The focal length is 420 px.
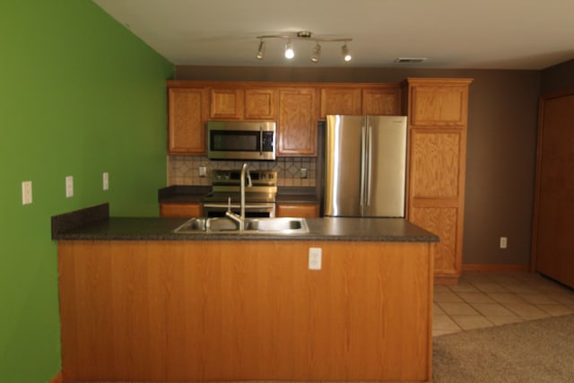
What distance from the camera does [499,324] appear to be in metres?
3.44

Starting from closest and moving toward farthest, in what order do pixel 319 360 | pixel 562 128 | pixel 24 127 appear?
1. pixel 24 127
2. pixel 319 360
3. pixel 562 128

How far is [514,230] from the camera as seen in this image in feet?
16.7

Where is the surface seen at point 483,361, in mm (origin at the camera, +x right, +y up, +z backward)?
(1313, -1137, -2787)

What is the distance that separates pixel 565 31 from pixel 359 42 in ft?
5.56

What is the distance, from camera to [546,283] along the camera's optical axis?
15.0ft

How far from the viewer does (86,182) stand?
274cm

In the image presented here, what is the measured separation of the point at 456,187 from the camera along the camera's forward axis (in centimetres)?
441

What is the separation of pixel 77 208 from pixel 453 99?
12.0ft

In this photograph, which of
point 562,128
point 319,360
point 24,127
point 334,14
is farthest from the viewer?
point 562,128

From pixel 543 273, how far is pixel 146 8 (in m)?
4.95

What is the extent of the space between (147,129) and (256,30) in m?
1.40

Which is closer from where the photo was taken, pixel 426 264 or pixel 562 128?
pixel 426 264

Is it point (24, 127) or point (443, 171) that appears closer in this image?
point (24, 127)

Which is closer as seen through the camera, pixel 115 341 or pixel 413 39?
pixel 115 341

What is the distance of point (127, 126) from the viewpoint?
344cm

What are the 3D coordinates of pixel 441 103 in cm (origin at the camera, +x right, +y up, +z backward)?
(161, 91, -434)

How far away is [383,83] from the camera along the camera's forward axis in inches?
182

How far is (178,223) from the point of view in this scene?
9.05 ft

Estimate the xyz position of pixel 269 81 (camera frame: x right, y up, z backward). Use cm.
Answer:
(-20, 129, -489)

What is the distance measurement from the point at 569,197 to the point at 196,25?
4106 millimetres

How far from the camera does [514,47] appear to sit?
3998 mm

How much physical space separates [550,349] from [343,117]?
2.64m
